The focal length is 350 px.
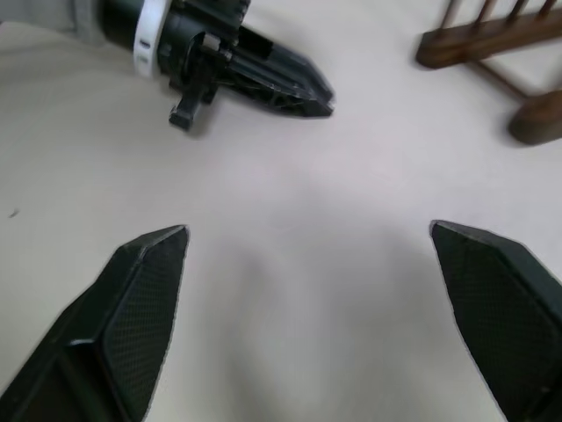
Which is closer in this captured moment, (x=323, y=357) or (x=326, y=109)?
(x=323, y=357)

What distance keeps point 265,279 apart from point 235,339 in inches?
1.11

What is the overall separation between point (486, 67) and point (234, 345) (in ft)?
0.76

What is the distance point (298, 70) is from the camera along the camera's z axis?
8.03 inches

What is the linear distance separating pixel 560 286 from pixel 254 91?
173mm

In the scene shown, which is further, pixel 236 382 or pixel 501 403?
pixel 236 382

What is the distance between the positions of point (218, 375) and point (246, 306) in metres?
0.03

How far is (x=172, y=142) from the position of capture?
20.4 centimetres

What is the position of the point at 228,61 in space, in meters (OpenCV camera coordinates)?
(-0.026, -0.081, 0.187)

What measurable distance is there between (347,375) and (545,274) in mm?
85

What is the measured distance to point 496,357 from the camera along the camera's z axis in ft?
0.23

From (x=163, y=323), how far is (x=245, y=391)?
6.3cm

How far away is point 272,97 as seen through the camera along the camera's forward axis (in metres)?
0.20

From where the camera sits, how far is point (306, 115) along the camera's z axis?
210mm

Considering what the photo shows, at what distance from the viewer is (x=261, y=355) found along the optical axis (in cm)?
13.5

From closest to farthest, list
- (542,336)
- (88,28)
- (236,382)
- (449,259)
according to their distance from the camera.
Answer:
(542,336)
(449,259)
(236,382)
(88,28)

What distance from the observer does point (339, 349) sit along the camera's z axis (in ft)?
0.44

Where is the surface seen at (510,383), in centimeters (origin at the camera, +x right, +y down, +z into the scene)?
(4.6, 3.4, 6.7)

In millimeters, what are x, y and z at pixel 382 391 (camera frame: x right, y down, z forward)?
(38, 64, 122)

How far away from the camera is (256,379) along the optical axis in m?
0.13

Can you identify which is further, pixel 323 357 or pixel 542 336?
pixel 323 357

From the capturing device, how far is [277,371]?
132 mm

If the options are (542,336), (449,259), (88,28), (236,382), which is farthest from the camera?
(88,28)
